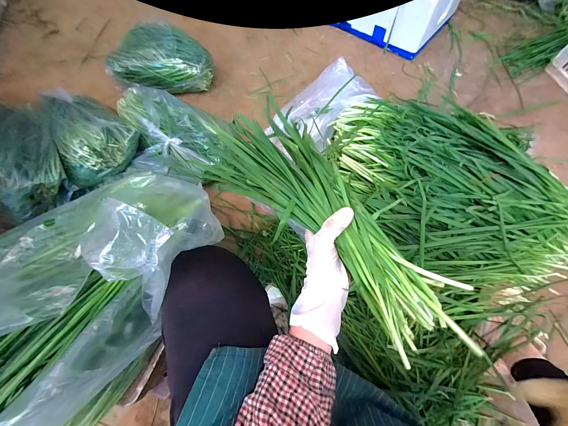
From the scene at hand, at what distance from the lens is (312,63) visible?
3.574 ft

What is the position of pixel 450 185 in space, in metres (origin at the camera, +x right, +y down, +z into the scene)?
(0.322, -0.053, 0.482)

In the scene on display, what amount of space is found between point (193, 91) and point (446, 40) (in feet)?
3.631

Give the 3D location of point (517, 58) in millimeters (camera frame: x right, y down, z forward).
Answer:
(954, -632, 1021)

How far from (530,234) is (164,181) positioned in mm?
733

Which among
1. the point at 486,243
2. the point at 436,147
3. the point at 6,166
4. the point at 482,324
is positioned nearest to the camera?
the point at 436,147

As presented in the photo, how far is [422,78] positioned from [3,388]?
1.406 m

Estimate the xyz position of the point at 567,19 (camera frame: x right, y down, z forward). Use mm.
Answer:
(1233, -838, 1085)

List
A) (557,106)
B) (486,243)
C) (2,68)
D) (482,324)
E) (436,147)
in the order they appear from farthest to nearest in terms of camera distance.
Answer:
(2,68) > (557,106) > (482,324) > (486,243) > (436,147)

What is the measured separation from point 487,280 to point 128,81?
137.4 centimetres

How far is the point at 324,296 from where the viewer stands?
12.11 inches

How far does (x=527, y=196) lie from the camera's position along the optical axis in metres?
0.509

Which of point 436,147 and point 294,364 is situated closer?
point 294,364

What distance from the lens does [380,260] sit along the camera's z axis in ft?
0.999

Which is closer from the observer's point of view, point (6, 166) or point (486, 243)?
point (486, 243)

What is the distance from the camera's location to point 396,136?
19.88 inches

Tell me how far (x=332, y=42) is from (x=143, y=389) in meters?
1.340

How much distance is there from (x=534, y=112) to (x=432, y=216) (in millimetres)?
828

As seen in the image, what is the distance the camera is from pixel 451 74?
1.014 meters

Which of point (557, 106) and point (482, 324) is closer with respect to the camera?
point (482, 324)

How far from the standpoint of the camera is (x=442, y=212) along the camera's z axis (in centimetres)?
50.2

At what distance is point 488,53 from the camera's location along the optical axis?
1062 mm
